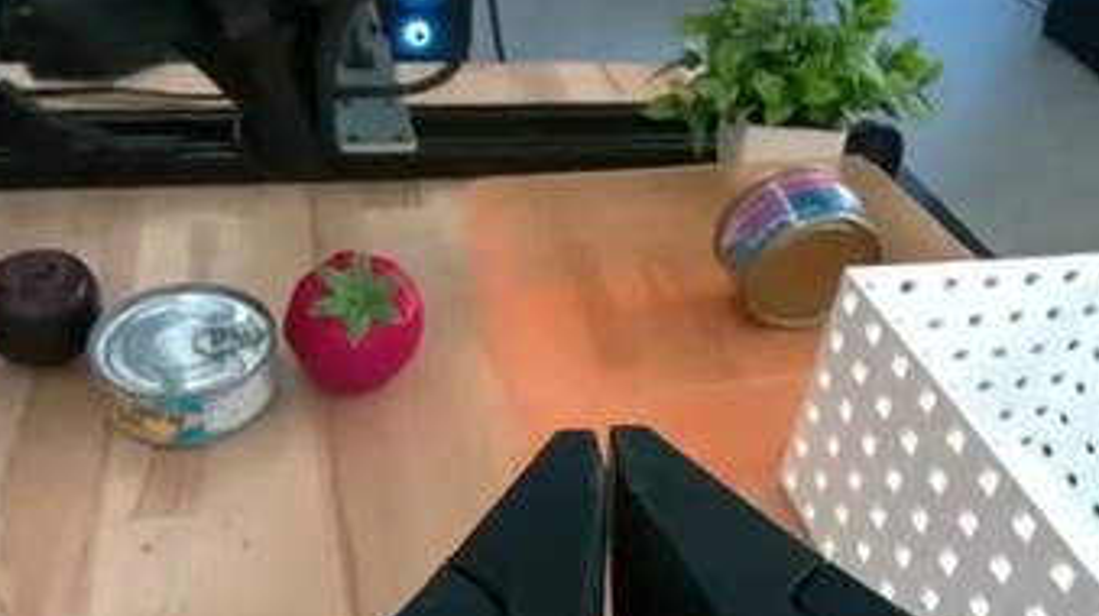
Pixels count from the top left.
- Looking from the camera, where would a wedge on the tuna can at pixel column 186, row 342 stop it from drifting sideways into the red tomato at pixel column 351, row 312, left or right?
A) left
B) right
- B
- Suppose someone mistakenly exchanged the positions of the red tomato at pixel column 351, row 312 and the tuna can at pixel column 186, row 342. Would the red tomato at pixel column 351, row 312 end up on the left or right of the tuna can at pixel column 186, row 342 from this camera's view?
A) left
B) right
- A
